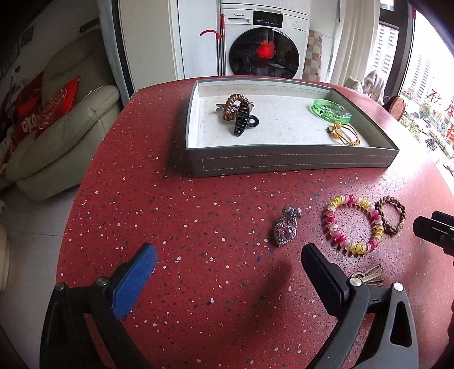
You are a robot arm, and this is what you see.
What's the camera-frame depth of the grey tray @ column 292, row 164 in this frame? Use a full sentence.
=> Measured from the camera, the grey tray @ column 292, row 164 is 168 mm away.
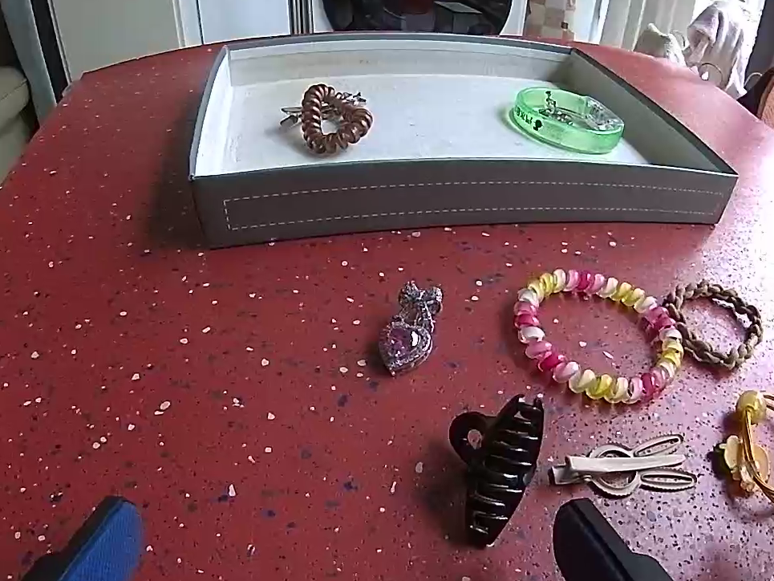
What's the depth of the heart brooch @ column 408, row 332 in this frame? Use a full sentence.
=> Measured from the camera, the heart brooch @ column 408, row 332 is 165 mm away.
